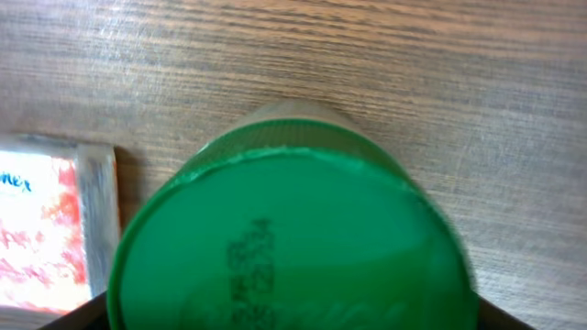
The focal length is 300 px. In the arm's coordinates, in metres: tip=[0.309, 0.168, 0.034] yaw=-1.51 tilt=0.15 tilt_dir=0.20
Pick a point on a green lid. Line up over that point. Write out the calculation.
Green lid: pixel (290, 237)
Going straight down, the gripper lands at: (293, 211)
Error right in the picture ≈ 0.001 m
Error up in the picture ≈ 0.031 m (measured in the arm's xy plane; from this camera angle, the point appears below the landing spot)
Picture right, in the arm's axes = (cos(yaw), sin(yaw)) = (cos(-1.51), sin(-1.51)) = (0.061, -0.998)
Picture up, in the arm's axes = (-sin(yaw), cos(yaw)) = (0.998, 0.061)
Move = error right * picture right + error up * picture up = 0.001 * (0.061, -0.998) + 0.031 * (0.998, 0.061) = (0.031, 0.001) m
Target = tip + move = (0.309, 0.168) + (0.031, 0.001) = (0.340, 0.169) m
Distance to move = sqrt(0.031^2 + 0.001^2) = 0.031 m
Already lined up (within 0.02 m)? 0.031 >= 0.02, so no
